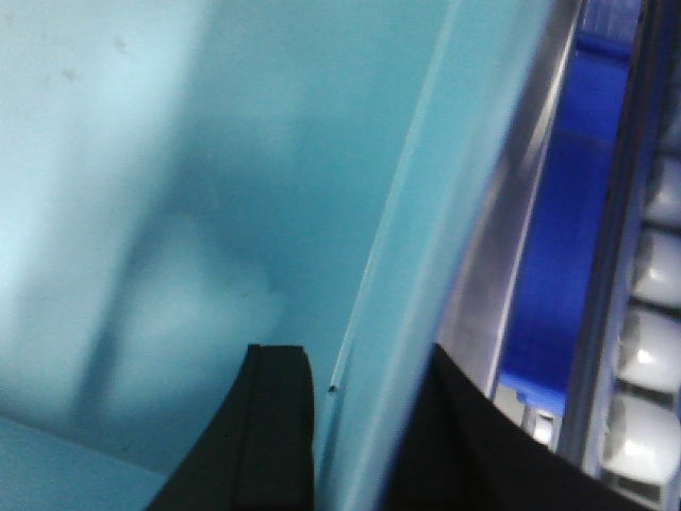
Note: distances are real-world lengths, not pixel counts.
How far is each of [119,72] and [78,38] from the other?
1.6 centimetres

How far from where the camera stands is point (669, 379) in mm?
223

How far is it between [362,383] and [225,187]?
8.0 centimetres

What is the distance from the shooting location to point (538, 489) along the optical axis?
6.6 centimetres

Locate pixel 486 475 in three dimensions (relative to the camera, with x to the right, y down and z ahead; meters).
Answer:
(0.019, 0.031, 0.068)

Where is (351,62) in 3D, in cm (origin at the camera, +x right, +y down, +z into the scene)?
(0.4, -5.8, 17.4)

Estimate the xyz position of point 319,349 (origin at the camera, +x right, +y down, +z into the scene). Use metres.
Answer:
(-0.007, 0.036, 0.169)

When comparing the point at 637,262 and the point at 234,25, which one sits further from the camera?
the point at 637,262

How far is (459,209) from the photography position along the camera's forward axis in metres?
0.18

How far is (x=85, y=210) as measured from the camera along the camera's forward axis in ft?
0.54

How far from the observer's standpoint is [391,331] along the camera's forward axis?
133 mm

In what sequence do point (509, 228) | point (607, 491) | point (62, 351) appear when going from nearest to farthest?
1. point (607, 491)
2. point (62, 351)
3. point (509, 228)

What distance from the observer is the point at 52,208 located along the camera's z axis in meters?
0.16

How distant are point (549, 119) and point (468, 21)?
97mm

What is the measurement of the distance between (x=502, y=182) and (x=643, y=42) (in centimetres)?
12.4

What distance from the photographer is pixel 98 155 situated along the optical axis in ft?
0.54

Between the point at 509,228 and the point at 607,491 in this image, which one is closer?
the point at 607,491

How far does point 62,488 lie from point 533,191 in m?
0.20

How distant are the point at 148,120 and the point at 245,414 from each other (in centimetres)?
11.2

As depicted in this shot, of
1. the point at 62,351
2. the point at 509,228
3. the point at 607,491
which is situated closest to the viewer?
the point at 607,491

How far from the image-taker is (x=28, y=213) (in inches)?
6.44

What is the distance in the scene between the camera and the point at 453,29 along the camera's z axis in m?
0.17

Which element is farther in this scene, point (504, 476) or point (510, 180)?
point (510, 180)
